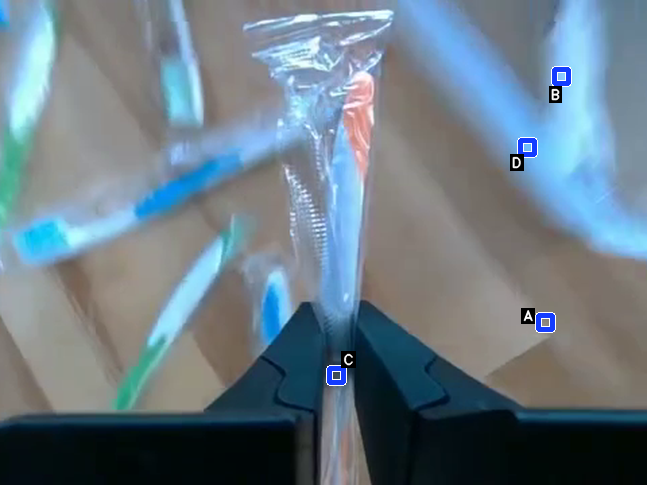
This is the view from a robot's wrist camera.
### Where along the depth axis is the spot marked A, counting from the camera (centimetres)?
Estimated at 18.4 cm.

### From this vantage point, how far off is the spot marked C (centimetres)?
About 9.7 cm from the camera.

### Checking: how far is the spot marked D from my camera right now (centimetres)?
18.4 cm.

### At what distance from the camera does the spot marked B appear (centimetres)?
Looks like 18.1 cm.

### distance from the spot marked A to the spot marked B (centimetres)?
approx 10.1 cm

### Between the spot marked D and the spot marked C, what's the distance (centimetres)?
That's roughly 13.7 cm.

